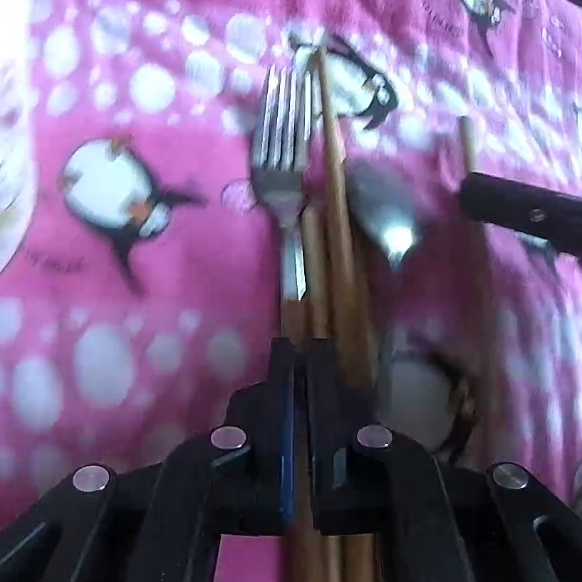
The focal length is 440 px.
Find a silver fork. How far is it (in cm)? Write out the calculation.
Pixel: (278, 148)
Edges: (254, 189), (302, 191)
Size in the image = √((302 - 254)² + (191 - 189)²) = 48 px
True size ≈ 1.8 cm
Depth = focal length × true size / size in the image = 440 × 1.8 / 48 = 16.5 cm
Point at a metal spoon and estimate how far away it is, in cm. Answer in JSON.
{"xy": [381, 203], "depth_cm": 16.8}
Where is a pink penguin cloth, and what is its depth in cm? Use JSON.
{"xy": [136, 289], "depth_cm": 13.3}
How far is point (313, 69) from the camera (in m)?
0.19
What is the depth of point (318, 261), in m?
0.15
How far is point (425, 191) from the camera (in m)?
0.19
